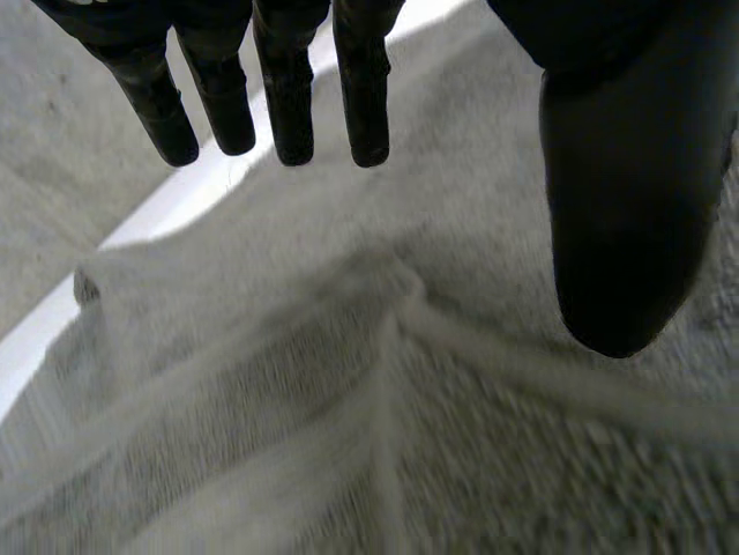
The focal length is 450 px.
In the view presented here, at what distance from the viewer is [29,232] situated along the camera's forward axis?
53.2 cm

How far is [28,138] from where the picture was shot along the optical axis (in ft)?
1.741

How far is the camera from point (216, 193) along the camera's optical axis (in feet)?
1.745

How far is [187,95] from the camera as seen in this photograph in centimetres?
67.1

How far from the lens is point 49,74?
545 millimetres

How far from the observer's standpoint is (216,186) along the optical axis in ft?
1.795

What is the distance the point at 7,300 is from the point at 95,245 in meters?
0.113

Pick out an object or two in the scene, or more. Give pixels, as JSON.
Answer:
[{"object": "towel", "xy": [345, 439]}]

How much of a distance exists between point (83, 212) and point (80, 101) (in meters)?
0.141

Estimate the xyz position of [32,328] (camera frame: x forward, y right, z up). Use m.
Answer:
(0.490, -0.368, -0.052)

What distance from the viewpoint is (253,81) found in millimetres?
759

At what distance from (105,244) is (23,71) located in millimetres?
216

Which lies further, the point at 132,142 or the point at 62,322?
the point at 132,142

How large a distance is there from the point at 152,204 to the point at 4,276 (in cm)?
18.5

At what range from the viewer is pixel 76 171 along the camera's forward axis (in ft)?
1.863

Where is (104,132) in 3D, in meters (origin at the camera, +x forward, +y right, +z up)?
(0.591, -0.350, 0.196)
